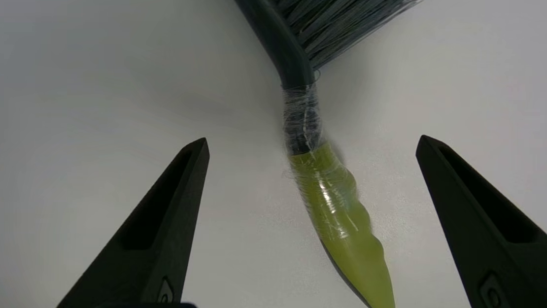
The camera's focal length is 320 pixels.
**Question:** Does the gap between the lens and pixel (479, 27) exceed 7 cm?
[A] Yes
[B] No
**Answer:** [A]

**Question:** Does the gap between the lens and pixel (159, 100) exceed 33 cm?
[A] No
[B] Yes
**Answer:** [A]

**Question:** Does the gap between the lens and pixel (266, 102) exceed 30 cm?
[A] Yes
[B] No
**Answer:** [B]

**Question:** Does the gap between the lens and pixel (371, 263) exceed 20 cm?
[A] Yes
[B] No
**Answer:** [B]

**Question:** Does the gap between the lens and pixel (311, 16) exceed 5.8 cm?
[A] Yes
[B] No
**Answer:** [A]

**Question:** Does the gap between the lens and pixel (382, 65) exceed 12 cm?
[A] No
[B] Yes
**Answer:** [B]

